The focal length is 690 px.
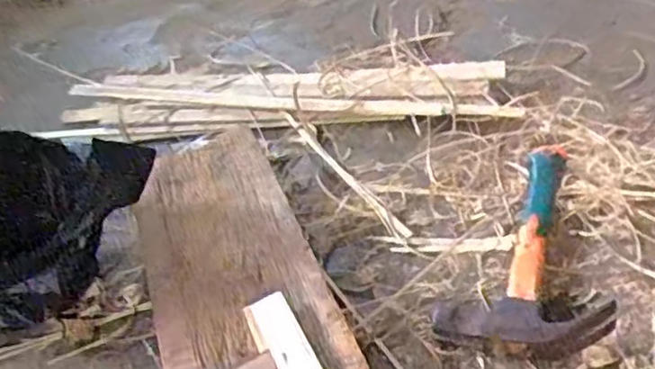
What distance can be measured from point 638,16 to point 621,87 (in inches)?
6.73

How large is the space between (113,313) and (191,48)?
0.44 meters

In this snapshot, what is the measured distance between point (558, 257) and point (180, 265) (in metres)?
0.27

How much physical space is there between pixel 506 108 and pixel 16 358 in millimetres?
458

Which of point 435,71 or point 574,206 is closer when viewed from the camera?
point 574,206

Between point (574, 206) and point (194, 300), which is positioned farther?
point (574, 206)

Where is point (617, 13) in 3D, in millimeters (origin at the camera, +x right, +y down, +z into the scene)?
(341, -200, 809)

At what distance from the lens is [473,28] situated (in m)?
0.82

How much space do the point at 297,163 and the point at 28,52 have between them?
1.476 feet

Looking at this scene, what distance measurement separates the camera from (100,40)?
0.89 meters

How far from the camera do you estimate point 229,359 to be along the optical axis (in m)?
0.40

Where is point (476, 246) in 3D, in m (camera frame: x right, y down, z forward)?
(0.112, 0.046, 0.516)

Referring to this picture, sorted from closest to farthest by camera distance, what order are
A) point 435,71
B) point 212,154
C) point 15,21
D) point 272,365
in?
point 272,365, point 212,154, point 435,71, point 15,21

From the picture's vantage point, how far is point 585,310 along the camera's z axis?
45.5 centimetres

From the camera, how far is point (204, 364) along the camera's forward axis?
1.312 ft

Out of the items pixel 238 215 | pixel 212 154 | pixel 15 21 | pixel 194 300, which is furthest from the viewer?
pixel 15 21

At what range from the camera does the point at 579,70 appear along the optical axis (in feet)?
2.33

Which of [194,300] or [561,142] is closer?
[194,300]

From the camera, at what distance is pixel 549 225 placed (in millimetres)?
513

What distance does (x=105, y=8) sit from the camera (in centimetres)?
99.3

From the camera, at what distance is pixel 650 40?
756 millimetres

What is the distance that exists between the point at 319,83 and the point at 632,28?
1.202 ft

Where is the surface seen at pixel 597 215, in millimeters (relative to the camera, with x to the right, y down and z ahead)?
(203, 23, 517)
